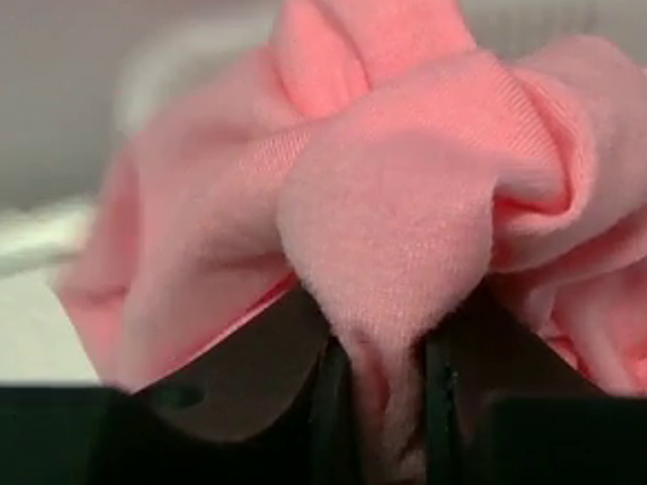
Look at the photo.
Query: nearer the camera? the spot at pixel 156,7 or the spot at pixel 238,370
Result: spot at pixel 238,370
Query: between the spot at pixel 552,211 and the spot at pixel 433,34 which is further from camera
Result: spot at pixel 433,34
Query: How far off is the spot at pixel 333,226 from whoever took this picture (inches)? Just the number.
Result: 4.0
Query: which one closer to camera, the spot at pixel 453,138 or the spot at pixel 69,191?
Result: spot at pixel 453,138
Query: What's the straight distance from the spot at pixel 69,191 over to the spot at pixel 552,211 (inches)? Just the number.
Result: 15.4
